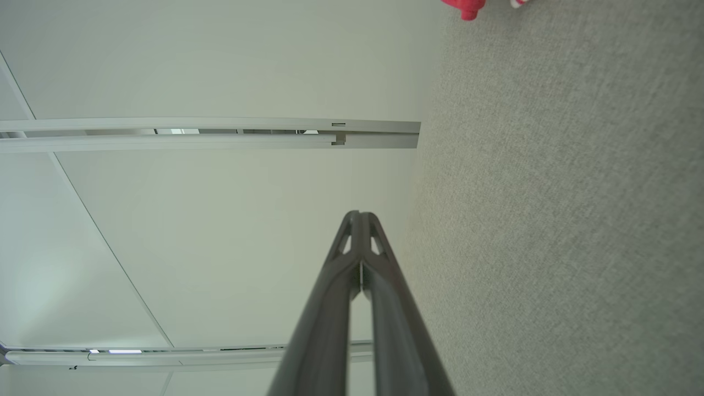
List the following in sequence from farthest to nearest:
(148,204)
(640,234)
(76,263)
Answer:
(76,263) > (148,204) > (640,234)

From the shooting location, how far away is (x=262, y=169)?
29.17 inches

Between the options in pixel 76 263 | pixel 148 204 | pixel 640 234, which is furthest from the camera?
pixel 76 263

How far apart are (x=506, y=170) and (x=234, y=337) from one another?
4.076ft

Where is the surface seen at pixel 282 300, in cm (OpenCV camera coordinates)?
(-25.5, 38.3, 100.9)

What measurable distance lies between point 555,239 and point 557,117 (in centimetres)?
6.8

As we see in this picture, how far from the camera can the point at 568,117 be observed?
0.141 m

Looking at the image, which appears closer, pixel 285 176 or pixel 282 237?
pixel 285 176

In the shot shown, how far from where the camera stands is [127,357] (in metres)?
1.127

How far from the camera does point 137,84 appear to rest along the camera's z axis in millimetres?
629

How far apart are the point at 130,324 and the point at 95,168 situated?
69.6cm

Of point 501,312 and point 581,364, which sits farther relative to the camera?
point 501,312

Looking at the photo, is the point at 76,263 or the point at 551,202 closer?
the point at 551,202

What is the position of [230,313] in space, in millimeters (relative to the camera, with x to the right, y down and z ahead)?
(-459, 439, 1024)

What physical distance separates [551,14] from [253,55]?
61.5 cm

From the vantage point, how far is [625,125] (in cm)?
11.3

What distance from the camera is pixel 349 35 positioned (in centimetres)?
59.8

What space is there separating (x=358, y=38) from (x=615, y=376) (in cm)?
66.1

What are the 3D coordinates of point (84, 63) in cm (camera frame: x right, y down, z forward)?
(-62.1, -31.3, 60.0)

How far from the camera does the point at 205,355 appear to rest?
3.738ft

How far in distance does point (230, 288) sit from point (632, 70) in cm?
107.6

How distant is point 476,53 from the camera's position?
228mm

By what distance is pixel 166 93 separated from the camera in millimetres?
644
